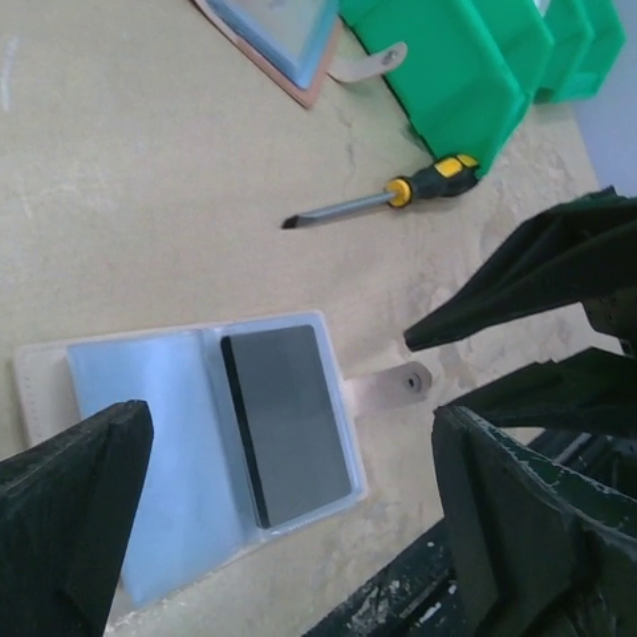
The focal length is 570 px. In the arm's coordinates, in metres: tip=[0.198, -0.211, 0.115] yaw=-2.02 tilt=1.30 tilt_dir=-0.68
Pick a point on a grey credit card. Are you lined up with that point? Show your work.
Grey credit card: at (275, 364)
Spot straight below the gripper: (122, 459)
Error right in the image ≈ 0.062 m
Error up in the image ≈ 0.047 m
Image right, in the arm's axes = (cos(yaw), sin(yaw)) = (cos(-2.02), sin(-2.02)) = (-0.434, -0.901)
Image up, in the arm's axes = (-sin(yaw), cos(yaw)) = (0.901, -0.434)
Move = error right * image right + error up * image up = 0.062 * (-0.434, -0.901) + 0.047 * (0.901, -0.434) = (0.015, -0.076) m
Target = tip + move = (0.198, -0.211) + (0.015, -0.076) = (0.213, -0.287) m
Length of the move = sqrt(0.015^2 + (-0.076)^2) = 0.077 m
Lined up (within 0.02 m)? 0.077 >= 0.02, so no
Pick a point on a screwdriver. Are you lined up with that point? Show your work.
Screwdriver: at (446, 178)
Spot straight below the gripper: (122, 459)
Error right in the image ≈ 0.191 m
Error up in the image ≈ 0.205 m
Image right, in the arm's axes = (cos(yaw), sin(yaw)) = (cos(-2.02), sin(-2.02)) = (-0.434, -0.901)
Image up, in the arm's axes = (-sin(yaw), cos(yaw)) = (0.901, -0.434)
Move = error right * image right + error up * image up = 0.191 * (-0.434, -0.901) + 0.205 * (0.901, -0.434) = (0.102, -0.261) m
Target = tip + move = (0.198, -0.211) + (0.102, -0.261) = (0.300, -0.472) m
Length of the move = sqrt(0.102^2 + (-0.261)^2) = 0.280 m
Lined up (within 0.02 m)? 0.280 >= 0.02, so no
